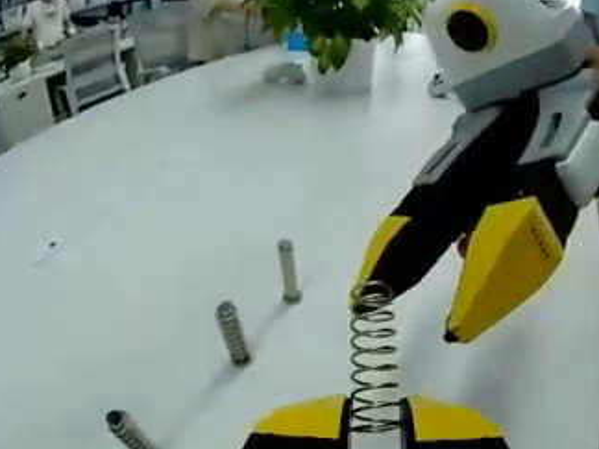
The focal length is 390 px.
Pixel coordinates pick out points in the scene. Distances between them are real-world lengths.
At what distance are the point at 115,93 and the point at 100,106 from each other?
204.3 cm

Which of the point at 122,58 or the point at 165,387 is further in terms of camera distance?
the point at 122,58

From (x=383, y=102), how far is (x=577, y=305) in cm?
59.9

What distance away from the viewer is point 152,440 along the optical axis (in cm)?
22.9

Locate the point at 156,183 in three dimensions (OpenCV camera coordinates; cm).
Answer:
(-21.1, -5.7, 54.2)

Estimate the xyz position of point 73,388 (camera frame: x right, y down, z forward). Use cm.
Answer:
(-19.4, 13.2, 26.4)

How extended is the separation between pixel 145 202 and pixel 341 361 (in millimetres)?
351

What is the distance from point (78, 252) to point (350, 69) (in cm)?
63.2

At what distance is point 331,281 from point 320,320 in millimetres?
47

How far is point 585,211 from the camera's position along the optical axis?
15.53 inches

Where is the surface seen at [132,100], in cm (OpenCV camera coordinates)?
(-47.8, -33.2, 98.2)

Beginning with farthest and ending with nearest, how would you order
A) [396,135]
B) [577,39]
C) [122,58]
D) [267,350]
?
[122,58] > [396,135] > [267,350] > [577,39]

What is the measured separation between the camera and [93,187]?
0.555 metres

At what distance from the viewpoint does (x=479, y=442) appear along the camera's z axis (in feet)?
0.238

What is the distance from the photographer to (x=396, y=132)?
629 mm

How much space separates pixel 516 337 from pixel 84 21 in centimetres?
553.4

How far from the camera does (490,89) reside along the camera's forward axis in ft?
0.565

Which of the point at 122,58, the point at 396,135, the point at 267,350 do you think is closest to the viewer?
the point at 267,350

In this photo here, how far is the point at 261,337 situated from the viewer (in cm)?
30.2

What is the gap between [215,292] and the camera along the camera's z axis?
1.143 feet

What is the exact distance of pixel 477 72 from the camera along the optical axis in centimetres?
17.0

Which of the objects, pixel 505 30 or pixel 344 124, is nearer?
pixel 505 30

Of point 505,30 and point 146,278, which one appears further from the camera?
point 146,278
